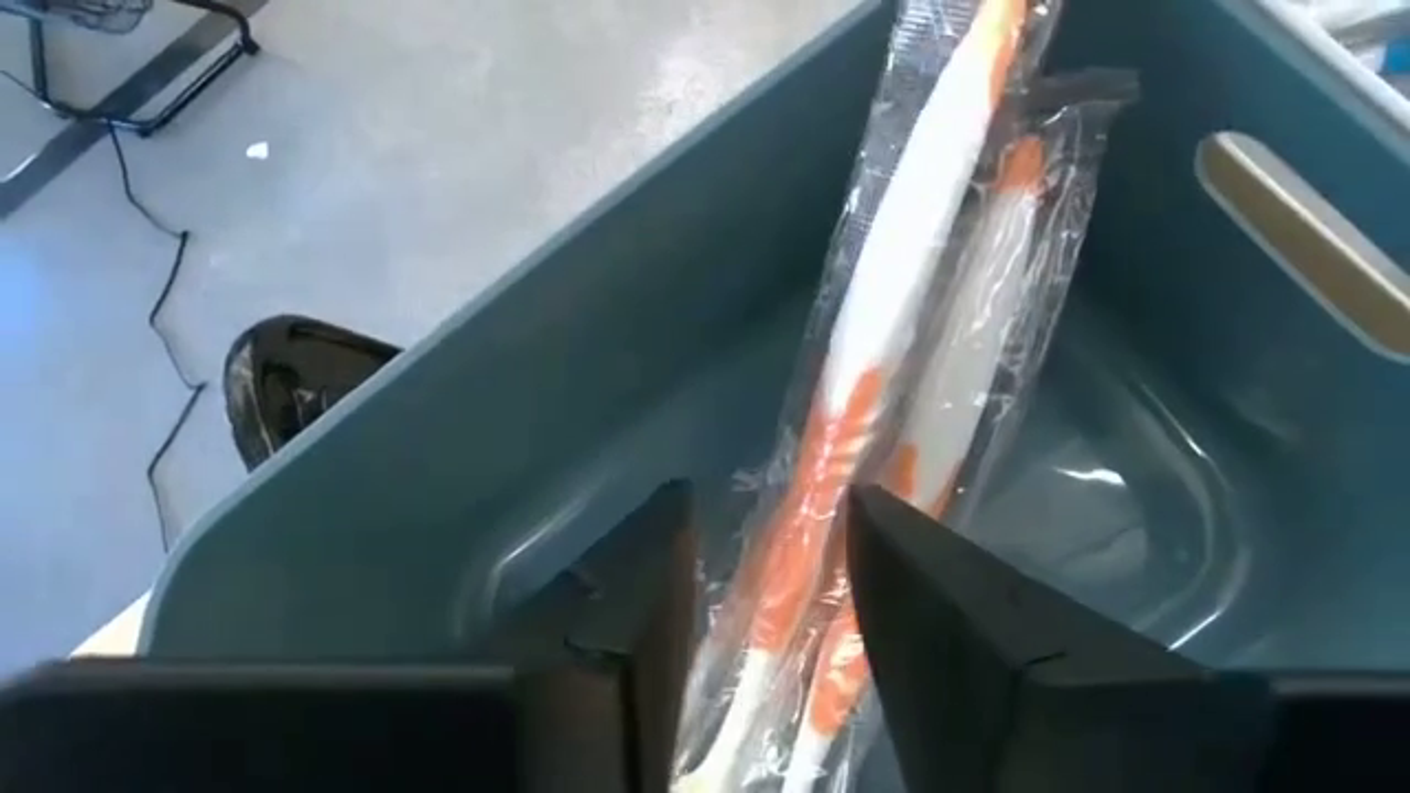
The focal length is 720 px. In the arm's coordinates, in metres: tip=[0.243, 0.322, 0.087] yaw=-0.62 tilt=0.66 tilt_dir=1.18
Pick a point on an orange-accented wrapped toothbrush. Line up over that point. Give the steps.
Orange-accented wrapped toothbrush: pixel (955, 379)
Going straight down, the gripper lands at: (790, 544)
Gap right in the picture ≈ 0.032 m
Gap up in the picture ≈ 0.028 m
Picture right, in the arm's axes = (cos(yaw), sin(yaw)) = (cos(-0.62), sin(-0.62)) = (0.814, -0.581)
Picture up, in the arm's axes = (-sin(yaw), cos(yaw)) = (0.581, 0.814)
Move = gap right × picture right + gap up × picture up = 0.032 × (0.814, -0.581) + 0.028 × (0.581, 0.814) = (0.042, 0.004) m
Target = tip + move = (0.243, 0.322) + (0.042, 0.004) = (0.285, 0.326) m
Length of the move = √(0.042² + 0.004²) = 0.042 m
Lined up before moving (within 0.02 m)? 0.042 ≥ 0.02, so no
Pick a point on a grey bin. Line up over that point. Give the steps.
Grey bin: pixel (554, 375)
Going straight down, the gripper lands at: (790, 544)
Gap right in the picture ≈ -0.044 m
Gap up in the picture ≈ 0.032 m
Picture right, in the arm's axes = (cos(yaw), sin(yaw)) = (cos(-0.62), sin(-0.62)) = (0.814, -0.581)
Picture up, in the arm's axes = (-sin(yaw), cos(yaw)) = (0.581, 0.814)
Move = gap right × picture right + gap up × picture up = -0.044 × (0.814, -0.581) + 0.032 × (0.581, 0.814) = (-0.017, 0.052) m
Target = tip + move = (0.243, 0.322) + (-0.017, 0.052) = (0.226, 0.374) m
Length of the move = √((-0.017)² + 0.052²) = 0.055 m
Lined up before moving (within 0.02 m)? 0.055 ≥ 0.02, so no
